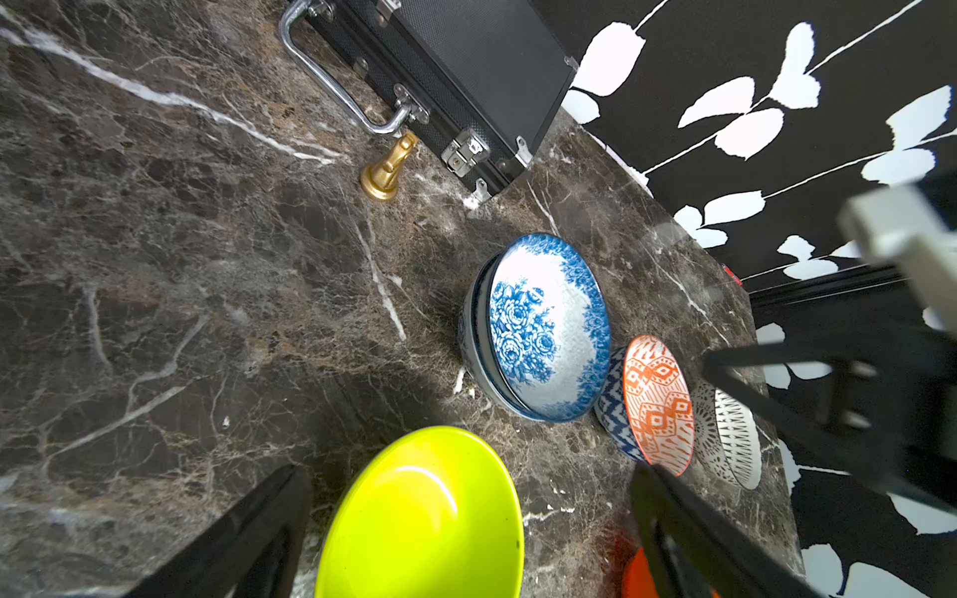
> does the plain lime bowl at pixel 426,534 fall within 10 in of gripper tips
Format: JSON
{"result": true}
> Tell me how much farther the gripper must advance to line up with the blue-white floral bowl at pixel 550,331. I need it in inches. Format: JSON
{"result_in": 6.7}
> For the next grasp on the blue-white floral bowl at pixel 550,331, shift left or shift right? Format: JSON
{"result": "right"}
